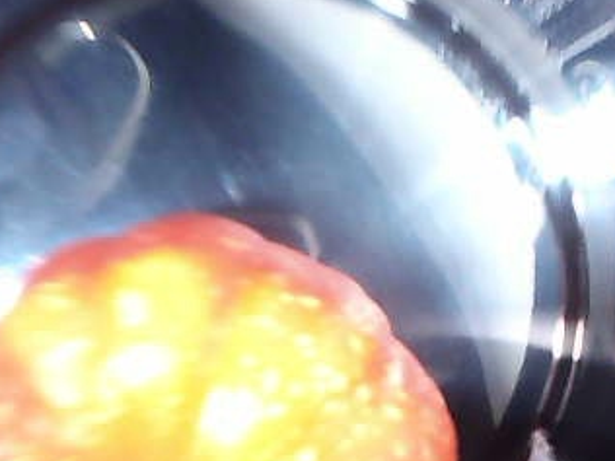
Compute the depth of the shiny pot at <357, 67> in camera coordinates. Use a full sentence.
The range from the camera to the shiny pot at <357, 67> is 146 millimeters.

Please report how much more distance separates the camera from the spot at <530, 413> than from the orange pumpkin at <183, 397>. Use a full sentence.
Relative to the orange pumpkin at <183, 397>, the spot at <530, 413> is further back by 42 millimeters.

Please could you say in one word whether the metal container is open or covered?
Open

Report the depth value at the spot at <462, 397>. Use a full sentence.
The spot at <462, 397> sits 140 millimeters from the camera.

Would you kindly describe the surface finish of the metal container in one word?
Shiny

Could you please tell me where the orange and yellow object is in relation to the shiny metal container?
Inside the container

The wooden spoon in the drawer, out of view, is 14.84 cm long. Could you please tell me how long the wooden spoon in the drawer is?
The wooden spoon in the drawer is 14.84 cm long.

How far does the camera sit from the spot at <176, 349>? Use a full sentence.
The range from the camera to the spot at <176, 349> is 100 millimeters.

